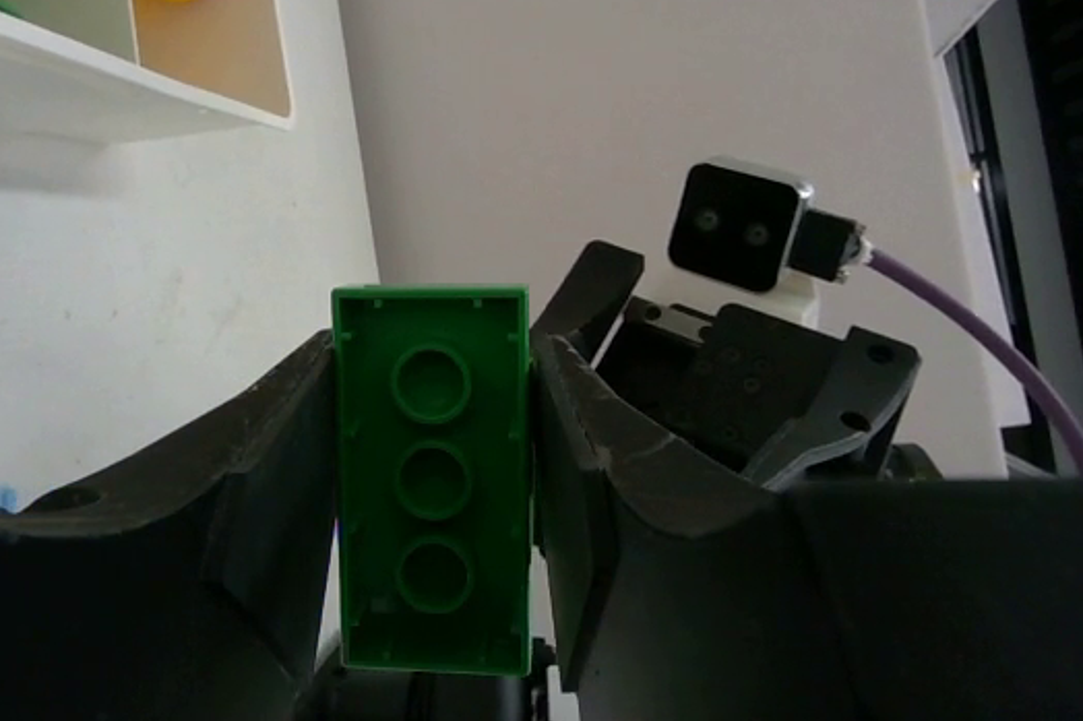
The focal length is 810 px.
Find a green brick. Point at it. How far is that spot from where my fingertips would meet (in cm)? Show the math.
Where the fingertips would meet: pixel (452, 349), depth ≈ 14.9 cm
Green brick: pixel (430, 358), depth ≈ 13.4 cm
Ahead = object depth − fingertip depth = 13.4 − 14.9 = -1.5 cm
Right of the fingertips ≈ -0.3 cm
Down from the fingertips ≈ 0.0 cm
Distance = √(ahead² + right² + down²) = √((-1.5)² + (-0.3)² + 0.0²) = 1.5 cm
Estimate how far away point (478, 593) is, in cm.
13.4
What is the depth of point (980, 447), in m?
0.722
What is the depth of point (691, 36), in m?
0.767
